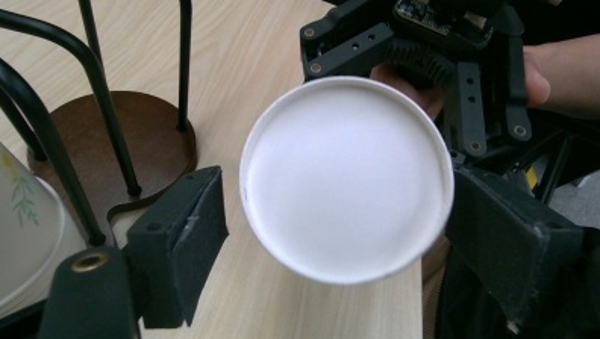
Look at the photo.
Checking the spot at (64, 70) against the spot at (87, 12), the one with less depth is the spot at (87, 12).
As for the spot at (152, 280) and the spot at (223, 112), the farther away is the spot at (223, 112).
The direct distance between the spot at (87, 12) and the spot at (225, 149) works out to 12.7 cm.
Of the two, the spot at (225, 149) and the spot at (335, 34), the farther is the spot at (225, 149).
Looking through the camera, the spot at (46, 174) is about 21.0 cm away.
